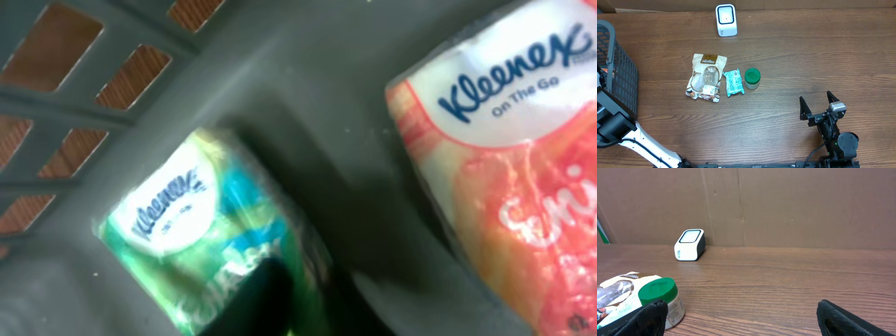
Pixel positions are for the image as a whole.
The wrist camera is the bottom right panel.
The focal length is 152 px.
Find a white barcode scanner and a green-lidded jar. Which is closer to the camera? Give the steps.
White barcode scanner: pixel (689, 245), depth ≈ 55.0 cm
Green-lidded jar: pixel (658, 288), depth ≈ 28.9 cm
Depths: 28.9 < 55.0
Closer: green-lidded jar
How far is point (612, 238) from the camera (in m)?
0.884
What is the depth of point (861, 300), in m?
0.333
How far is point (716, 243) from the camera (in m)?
0.693
